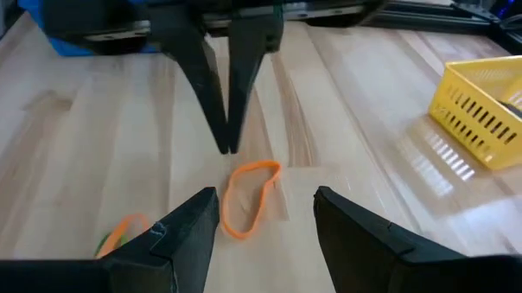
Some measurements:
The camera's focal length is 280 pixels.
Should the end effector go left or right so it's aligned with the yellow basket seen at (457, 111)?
Looks like right.
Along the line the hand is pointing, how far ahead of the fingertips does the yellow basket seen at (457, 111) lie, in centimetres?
Approx. 18.3 centimetres.
